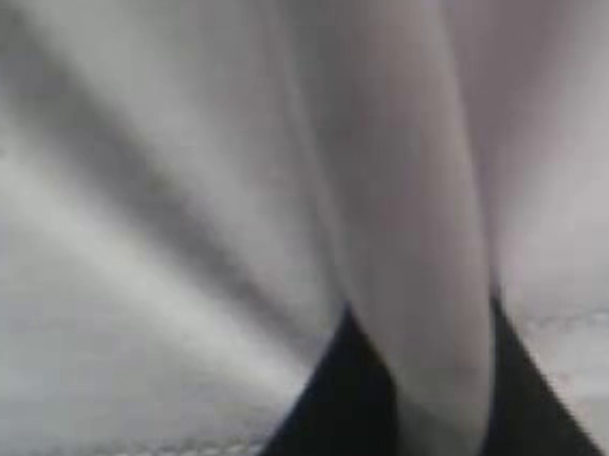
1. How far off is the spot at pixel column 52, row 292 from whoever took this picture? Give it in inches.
5.2 inches.
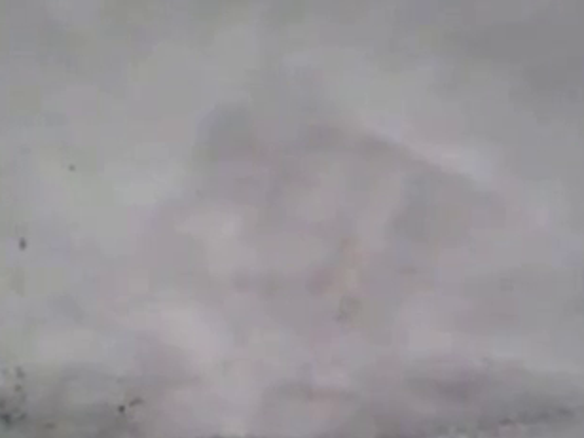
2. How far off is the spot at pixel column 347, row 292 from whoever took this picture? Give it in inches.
4.7 inches.
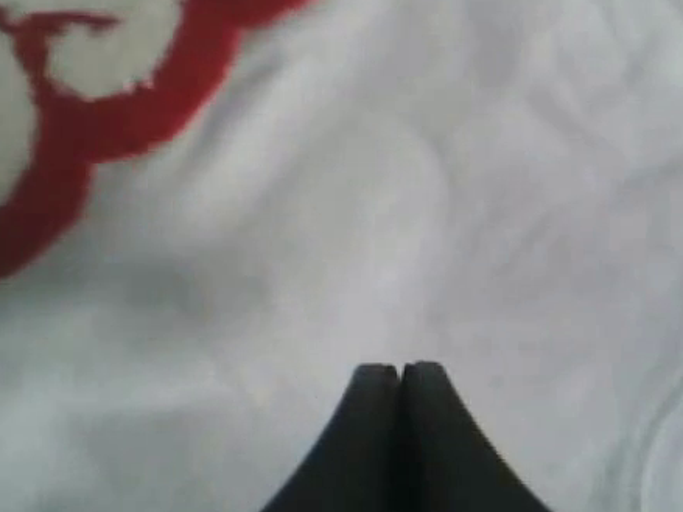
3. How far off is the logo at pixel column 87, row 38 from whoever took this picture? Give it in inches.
7.1 inches.
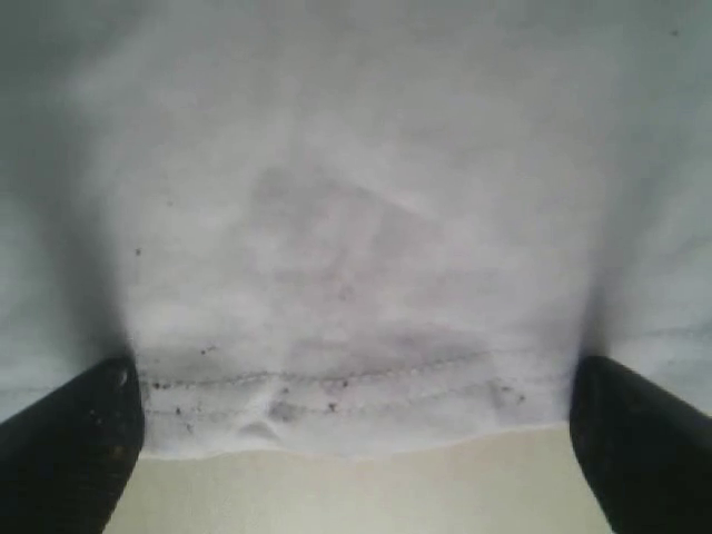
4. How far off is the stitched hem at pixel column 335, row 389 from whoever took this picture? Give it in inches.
4.7 inches.
